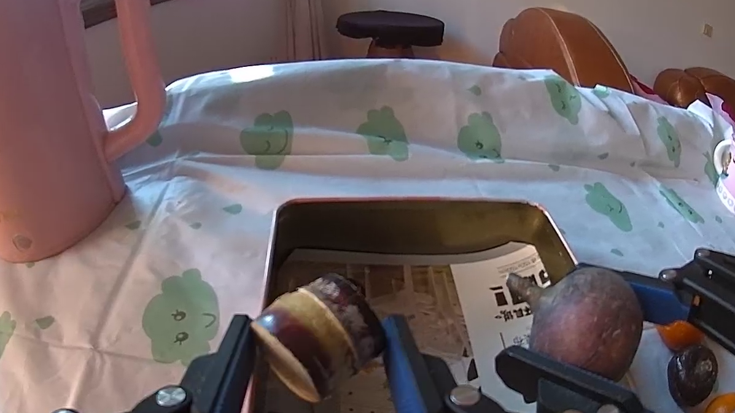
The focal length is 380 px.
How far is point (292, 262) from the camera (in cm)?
21.1
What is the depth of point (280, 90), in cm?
31.6
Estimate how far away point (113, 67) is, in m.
1.000
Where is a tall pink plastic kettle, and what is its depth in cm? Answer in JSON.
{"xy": [34, 100], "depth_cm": 18.6}
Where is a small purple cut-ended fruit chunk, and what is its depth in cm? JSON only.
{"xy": [319, 339], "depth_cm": 9.7}
